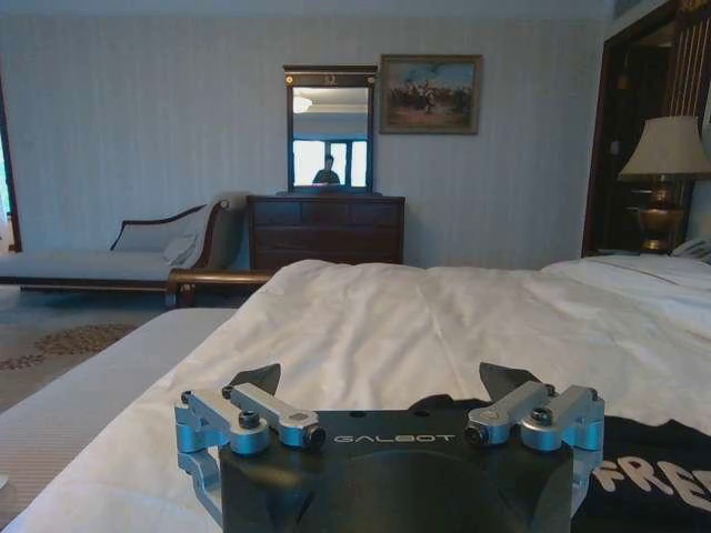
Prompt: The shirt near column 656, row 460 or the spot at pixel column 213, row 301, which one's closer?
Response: the shirt near column 656, row 460

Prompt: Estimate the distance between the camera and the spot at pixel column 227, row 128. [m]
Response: 3.6 meters

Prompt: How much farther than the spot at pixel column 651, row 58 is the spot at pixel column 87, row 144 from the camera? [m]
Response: 0.5 meters

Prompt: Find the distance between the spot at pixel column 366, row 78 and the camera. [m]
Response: 3.5 meters

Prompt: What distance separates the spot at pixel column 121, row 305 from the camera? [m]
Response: 3.3 meters

